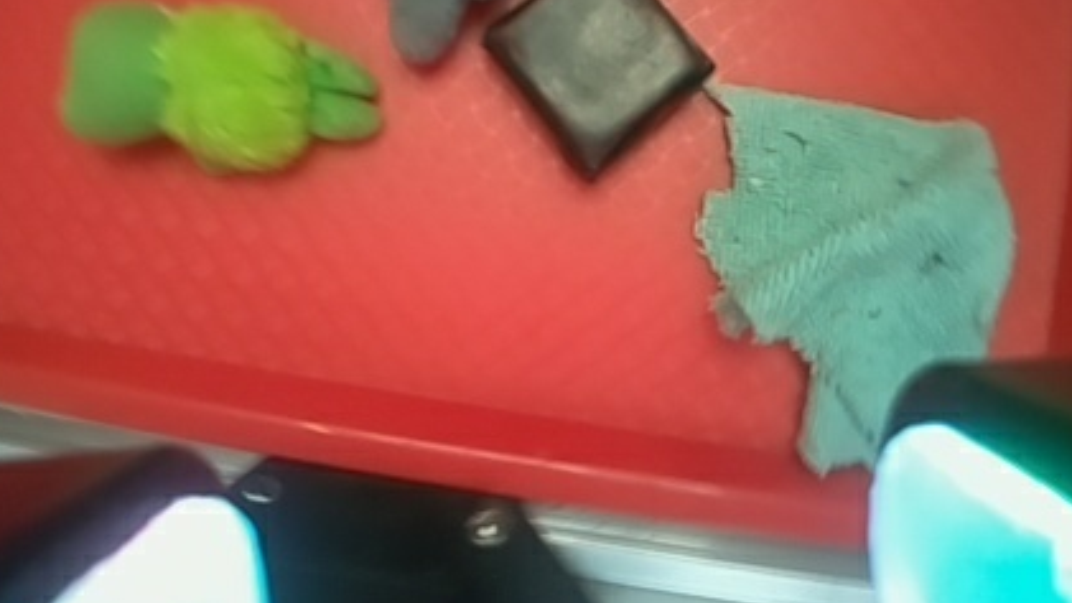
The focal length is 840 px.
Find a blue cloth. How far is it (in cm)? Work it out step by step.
Location: (859, 240)
Opposite edges: (829, 470), (870, 111)
Apparent size = sqrt((870 - 829)**2 + (470 - 111)**2) = 361 px
True size ~ 9.7 cm
Distance = focal length * true size / apparent size = 840 * 9.7 / 361 = 22.6 cm
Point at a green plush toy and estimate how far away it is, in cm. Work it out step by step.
Location: (220, 80)
Opposite edges: (68, 81), (375, 96)
Apparent size = sqrt((375 - 68)**2 + (96 - 81)**2) = 307 px
True size ~ 7.6 cm
Distance = focal length * true size / apparent size = 840 * 7.6 / 307 = 20.8 cm
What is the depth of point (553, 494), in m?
0.214
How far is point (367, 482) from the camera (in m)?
0.216
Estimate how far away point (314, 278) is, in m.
0.229
